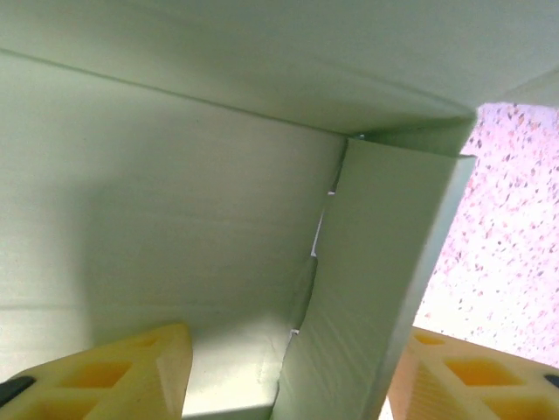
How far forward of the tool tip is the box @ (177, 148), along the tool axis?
1.0 cm from the fingertips.

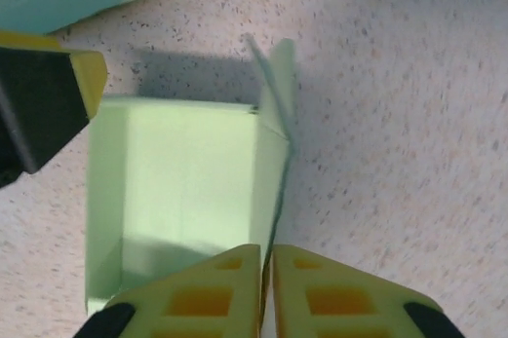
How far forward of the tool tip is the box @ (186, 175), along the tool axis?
16.5 cm from the fingertips.

